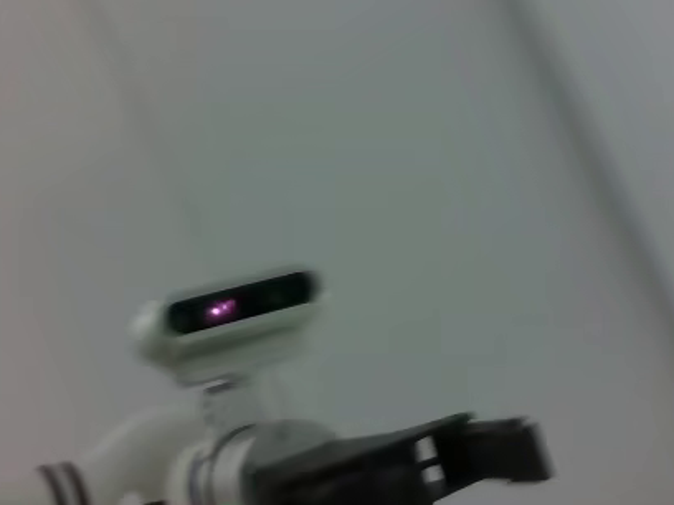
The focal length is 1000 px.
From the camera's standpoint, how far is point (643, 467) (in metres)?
0.88

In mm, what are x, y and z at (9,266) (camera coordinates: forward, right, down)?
(802, -261, 11)

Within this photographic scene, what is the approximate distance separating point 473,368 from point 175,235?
0.917 ft

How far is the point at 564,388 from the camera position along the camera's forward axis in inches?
34.55

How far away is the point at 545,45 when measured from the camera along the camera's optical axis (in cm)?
85.1

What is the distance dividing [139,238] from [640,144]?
40.7 centimetres

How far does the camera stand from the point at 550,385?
2.875ft

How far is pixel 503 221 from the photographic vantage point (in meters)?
0.88

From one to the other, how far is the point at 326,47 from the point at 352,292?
21.1cm

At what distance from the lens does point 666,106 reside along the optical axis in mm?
746

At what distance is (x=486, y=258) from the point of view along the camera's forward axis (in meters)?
0.87

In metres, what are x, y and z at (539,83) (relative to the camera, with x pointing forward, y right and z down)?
(0.891, 0.179, -0.149)

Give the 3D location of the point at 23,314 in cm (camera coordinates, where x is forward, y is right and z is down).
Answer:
(80.1, -24.9, 5.0)

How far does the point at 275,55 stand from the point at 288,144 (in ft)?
0.25

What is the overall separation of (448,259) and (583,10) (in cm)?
23.1

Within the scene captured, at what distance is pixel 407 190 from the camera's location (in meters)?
0.86

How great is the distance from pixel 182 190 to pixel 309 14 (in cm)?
18.7

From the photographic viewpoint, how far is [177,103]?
83.5 cm
